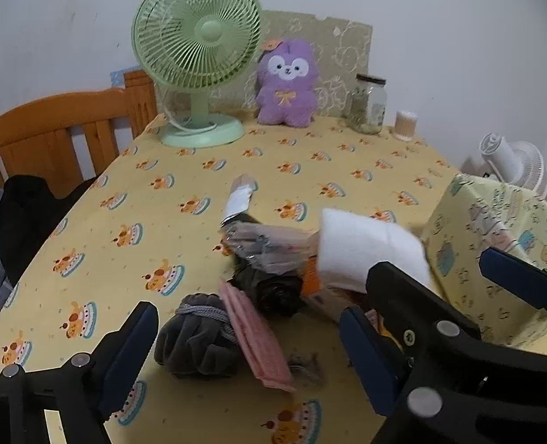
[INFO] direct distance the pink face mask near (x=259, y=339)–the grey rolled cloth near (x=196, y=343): 4.0 cm.
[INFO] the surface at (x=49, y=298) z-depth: 18.3 cm.
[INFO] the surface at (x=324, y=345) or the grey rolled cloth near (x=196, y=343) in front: The grey rolled cloth near (x=196, y=343).
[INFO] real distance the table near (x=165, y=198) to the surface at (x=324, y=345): 25.6 cm.
